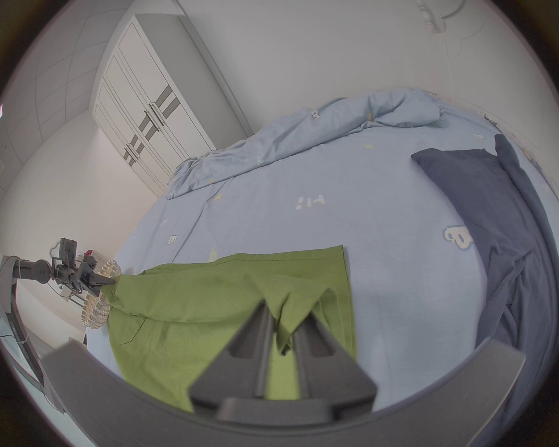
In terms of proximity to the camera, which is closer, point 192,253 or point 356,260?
point 356,260

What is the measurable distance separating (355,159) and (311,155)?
13.0cm

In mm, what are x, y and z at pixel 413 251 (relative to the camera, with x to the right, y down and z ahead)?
(150, 31, 130)

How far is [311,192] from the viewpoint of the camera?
27.0 centimetres

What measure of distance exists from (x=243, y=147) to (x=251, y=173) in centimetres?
15.1

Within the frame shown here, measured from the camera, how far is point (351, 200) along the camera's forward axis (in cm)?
21.8

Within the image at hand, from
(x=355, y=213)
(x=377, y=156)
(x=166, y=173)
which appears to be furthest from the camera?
(x=166, y=173)

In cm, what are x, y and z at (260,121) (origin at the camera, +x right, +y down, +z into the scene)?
(-17.5, -99.9, 129.4)

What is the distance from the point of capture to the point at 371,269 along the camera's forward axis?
5.59 inches

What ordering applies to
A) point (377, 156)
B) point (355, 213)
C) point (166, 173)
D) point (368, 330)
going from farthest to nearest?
point (166, 173), point (377, 156), point (355, 213), point (368, 330)

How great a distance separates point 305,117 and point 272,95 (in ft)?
3.256

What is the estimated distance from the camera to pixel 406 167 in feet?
0.698

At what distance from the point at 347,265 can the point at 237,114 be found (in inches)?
64.82

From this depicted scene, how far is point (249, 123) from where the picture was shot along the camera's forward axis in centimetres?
132.9

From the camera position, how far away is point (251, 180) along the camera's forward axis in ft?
1.379

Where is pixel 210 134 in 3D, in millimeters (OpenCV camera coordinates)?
(-529, -698, 1008)

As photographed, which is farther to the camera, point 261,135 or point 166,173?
point 166,173

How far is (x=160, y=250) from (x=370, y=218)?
0.525 metres

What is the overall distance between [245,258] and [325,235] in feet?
0.381

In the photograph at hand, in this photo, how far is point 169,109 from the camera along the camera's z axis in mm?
835

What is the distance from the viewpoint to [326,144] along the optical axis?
400 millimetres

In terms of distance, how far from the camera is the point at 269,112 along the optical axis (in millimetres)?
1206

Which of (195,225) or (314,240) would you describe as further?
(195,225)
